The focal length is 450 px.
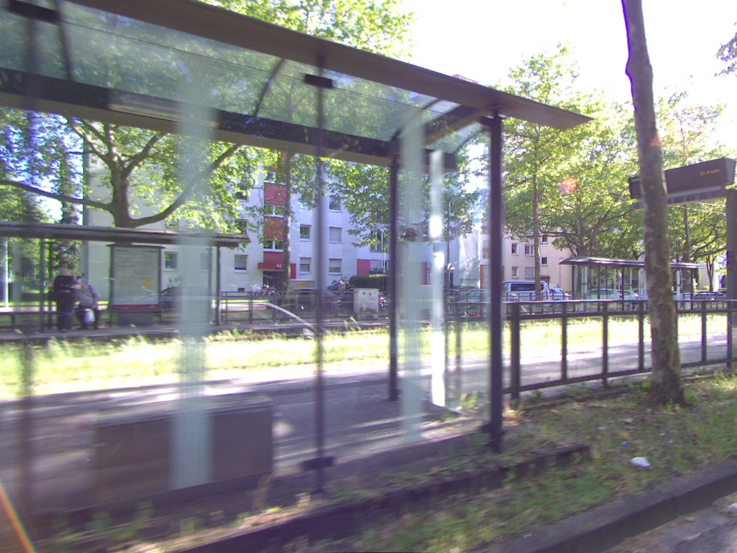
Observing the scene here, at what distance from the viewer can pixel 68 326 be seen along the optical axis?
1134cm

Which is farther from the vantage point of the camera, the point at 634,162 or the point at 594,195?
the point at 594,195

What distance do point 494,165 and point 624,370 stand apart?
140 inches

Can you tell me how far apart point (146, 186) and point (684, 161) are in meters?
27.4

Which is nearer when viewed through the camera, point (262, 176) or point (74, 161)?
point (74, 161)

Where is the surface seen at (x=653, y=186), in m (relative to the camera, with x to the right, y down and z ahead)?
(2.97, -0.90, 4.63)

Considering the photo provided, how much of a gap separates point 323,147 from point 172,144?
2.57 feet

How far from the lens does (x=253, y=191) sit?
122 ft

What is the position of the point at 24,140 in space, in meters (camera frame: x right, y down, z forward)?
(-1.43, -0.54, 1.94)

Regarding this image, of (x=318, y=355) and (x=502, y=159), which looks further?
(x=318, y=355)

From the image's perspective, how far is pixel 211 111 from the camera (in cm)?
237

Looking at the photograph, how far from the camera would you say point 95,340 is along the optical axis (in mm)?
9820

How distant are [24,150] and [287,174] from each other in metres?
13.2

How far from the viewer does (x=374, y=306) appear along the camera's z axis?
15649 millimetres

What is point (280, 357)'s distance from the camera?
27.3 ft

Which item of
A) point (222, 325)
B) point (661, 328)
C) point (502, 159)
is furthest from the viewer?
point (222, 325)

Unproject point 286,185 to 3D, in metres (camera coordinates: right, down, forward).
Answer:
(-2.62, -2.82, 14.70)

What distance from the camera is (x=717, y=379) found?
5.52 meters

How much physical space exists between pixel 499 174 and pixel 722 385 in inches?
169

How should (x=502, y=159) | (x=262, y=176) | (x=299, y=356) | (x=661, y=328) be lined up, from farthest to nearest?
(x=262, y=176)
(x=299, y=356)
(x=661, y=328)
(x=502, y=159)

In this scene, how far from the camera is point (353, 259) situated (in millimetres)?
42572

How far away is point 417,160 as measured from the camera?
2.93 metres

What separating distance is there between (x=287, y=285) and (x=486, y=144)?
1246 centimetres
